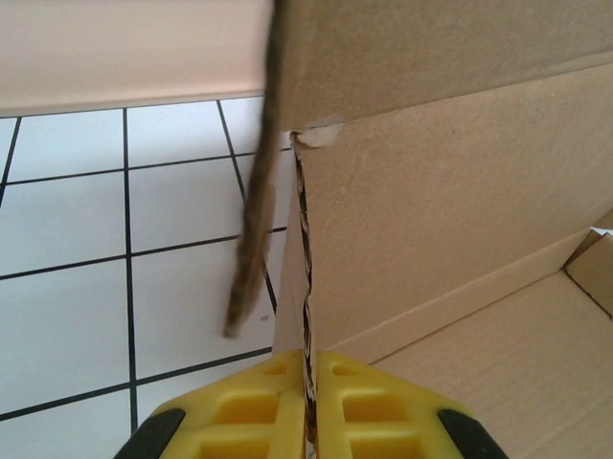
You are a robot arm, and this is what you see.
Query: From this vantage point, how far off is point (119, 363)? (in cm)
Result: Around 24.2 centimetres.
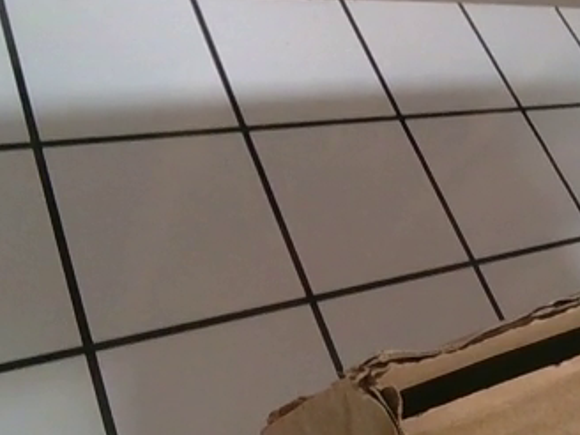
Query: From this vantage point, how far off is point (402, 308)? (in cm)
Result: Around 34.0 centimetres.
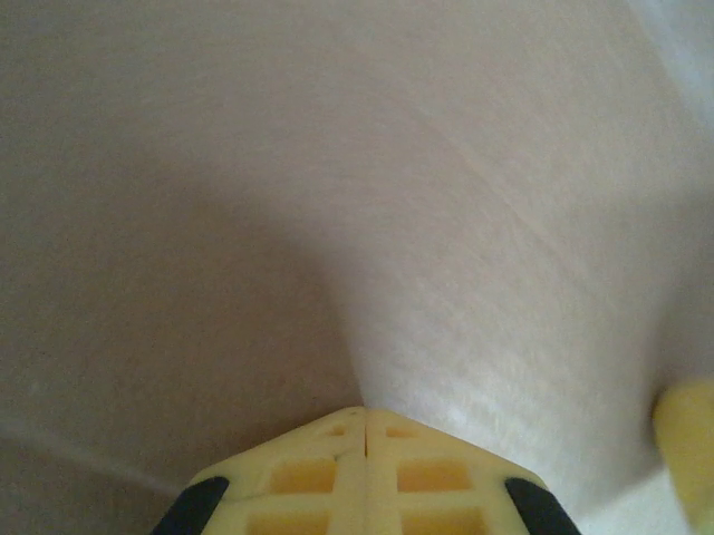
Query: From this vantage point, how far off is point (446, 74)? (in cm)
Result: Around 9.9 centimetres.
